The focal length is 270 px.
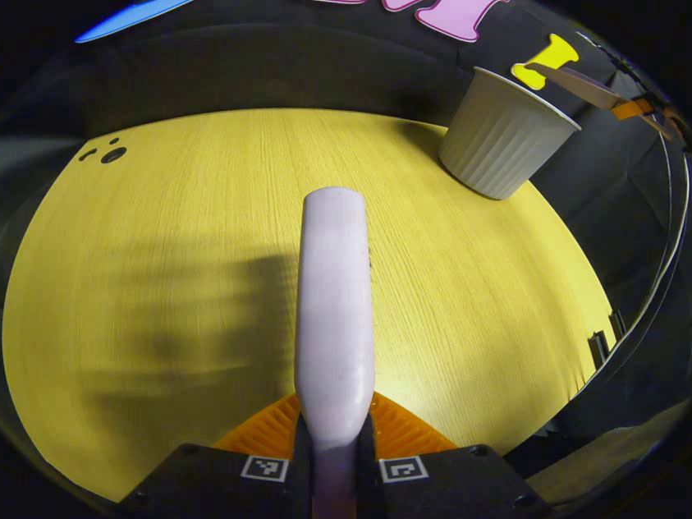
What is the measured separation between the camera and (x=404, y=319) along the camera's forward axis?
24.9cm

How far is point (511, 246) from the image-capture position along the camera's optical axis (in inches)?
14.07

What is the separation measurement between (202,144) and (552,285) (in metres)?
0.62

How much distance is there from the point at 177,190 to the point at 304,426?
324 millimetres

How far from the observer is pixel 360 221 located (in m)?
0.14

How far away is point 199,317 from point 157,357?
60mm

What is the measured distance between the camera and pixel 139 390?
14.9 cm

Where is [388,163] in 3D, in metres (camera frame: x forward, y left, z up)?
(0.391, -0.069, 0.173)

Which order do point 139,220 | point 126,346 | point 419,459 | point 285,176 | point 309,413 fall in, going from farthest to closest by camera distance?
point 285,176
point 139,220
point 126,346
point 309,413
point 419,459

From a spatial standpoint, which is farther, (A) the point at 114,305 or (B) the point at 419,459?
(A) the point at 114,305

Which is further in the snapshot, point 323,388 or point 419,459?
point 323,388

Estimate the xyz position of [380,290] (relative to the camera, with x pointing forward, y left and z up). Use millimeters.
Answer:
(261, -35, -35)

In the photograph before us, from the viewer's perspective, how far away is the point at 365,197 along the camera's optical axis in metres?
0.33

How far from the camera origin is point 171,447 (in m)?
0.13

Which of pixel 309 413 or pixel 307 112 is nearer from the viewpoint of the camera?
pixel 309 413

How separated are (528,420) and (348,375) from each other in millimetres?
303

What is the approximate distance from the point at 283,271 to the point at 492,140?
0.37 metres

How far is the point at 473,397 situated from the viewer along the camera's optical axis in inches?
8.45

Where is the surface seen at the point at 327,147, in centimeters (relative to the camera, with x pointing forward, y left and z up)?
(38.1, 2.6, 20.2)

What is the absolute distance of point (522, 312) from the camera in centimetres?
29.1

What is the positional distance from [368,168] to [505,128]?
230mm

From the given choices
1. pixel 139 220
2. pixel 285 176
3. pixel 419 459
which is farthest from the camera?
pixel 285 176

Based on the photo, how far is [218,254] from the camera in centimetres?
24.1
